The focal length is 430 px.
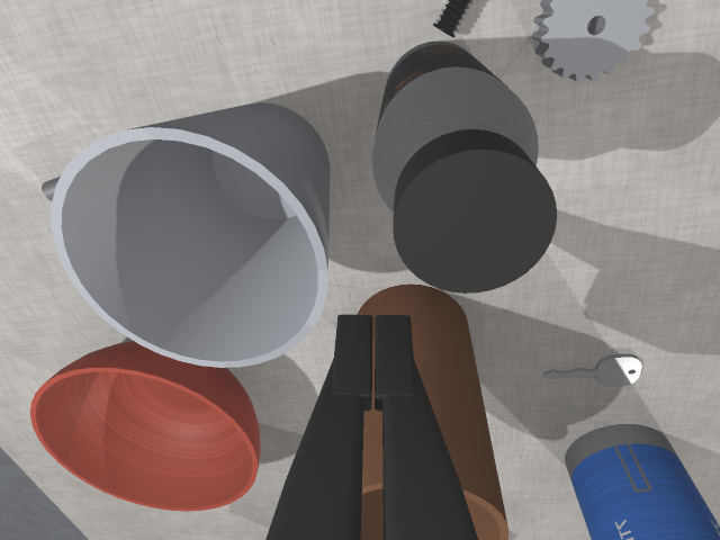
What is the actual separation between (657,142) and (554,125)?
46mm

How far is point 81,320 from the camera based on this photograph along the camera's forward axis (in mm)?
274

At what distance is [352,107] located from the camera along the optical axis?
7.49 inches

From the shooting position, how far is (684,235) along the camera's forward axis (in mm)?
209

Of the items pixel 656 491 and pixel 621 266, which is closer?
pixel 621 266

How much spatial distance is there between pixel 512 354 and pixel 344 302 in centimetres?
10.6

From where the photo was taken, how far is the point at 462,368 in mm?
195

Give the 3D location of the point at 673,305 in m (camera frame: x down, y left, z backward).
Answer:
(0.019, -0.167, -0.231)

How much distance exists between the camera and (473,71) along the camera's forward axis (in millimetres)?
107

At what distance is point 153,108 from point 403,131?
150 millimetres

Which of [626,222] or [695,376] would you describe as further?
[695,376]

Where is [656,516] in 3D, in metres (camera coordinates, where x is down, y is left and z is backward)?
(0.134, -0.161, -0.234)

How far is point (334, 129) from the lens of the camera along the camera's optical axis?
0.644 feet

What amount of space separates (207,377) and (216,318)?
3.20 inches

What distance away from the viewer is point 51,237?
0.242 meters

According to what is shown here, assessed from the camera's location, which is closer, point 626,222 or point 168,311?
point 168,311

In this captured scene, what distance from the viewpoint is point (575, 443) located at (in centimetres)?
29.4

